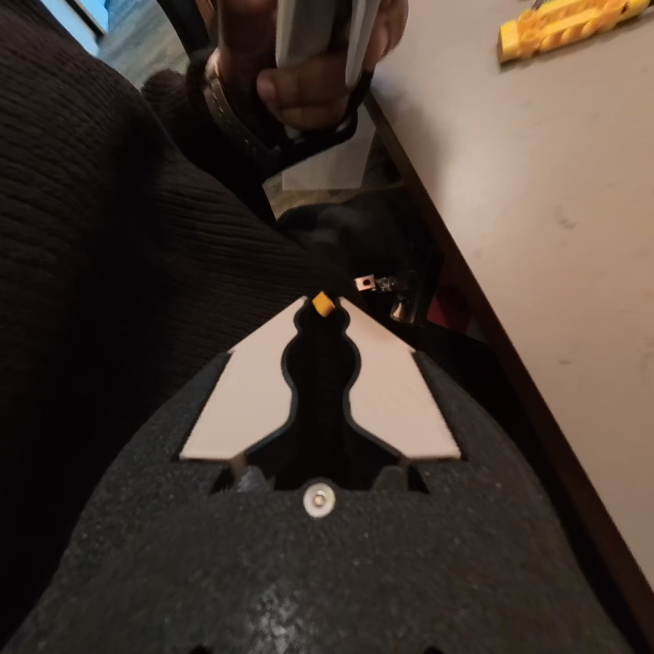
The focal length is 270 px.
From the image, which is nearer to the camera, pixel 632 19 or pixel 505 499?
pixel 505 499

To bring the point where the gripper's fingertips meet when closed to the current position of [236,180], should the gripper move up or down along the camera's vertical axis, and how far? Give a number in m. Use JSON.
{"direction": "up", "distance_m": 0.121}

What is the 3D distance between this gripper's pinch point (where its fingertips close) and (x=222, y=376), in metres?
0.08

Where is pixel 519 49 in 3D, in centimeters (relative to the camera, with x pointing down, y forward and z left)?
(-14.6, 14.5, -10.2)

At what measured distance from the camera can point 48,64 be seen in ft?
0.41

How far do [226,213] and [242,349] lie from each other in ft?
0.35

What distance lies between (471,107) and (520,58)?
3.5 cm

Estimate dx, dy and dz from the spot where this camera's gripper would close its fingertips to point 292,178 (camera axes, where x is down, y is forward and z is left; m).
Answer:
(-0.653, 1.082, 0.156)

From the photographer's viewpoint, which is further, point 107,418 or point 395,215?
point 395,215

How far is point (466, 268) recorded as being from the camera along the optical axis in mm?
127

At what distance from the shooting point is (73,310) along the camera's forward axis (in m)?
0.11

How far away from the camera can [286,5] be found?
96 millimetres

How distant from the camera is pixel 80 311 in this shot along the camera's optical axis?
4.37 inches

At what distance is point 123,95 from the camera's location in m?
0.15

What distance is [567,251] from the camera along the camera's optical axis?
0.11 m

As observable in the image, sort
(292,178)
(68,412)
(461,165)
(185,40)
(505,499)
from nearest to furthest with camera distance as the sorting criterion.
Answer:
1. (505,499)
2. (68,412)
3. (461,165)
4. (185,40)
5. (292,178)

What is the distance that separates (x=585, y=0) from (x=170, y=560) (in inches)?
10.55

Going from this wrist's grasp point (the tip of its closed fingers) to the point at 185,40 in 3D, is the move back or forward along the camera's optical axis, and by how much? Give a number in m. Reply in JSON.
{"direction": "forward", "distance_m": 0.646}

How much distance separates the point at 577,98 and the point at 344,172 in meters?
1.09

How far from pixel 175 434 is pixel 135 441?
15 mm

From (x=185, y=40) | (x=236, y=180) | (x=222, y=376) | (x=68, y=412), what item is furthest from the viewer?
(x=185, y=40)

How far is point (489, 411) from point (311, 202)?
3.769 feet

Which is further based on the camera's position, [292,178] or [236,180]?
[292,178]

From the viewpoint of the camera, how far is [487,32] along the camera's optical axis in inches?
6.46

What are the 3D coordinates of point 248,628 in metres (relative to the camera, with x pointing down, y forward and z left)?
(0.042, 0.038, 0.011)

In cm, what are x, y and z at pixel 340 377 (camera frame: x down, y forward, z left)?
(2.7, 14.6, -0.7)

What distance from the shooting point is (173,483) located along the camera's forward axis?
5.8 cm
